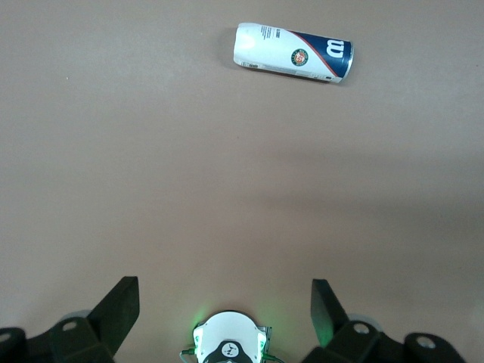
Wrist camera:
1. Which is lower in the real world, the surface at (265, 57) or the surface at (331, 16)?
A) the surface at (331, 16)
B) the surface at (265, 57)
A
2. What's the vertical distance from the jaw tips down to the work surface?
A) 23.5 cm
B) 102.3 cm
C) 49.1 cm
C
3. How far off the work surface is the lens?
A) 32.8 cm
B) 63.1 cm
B
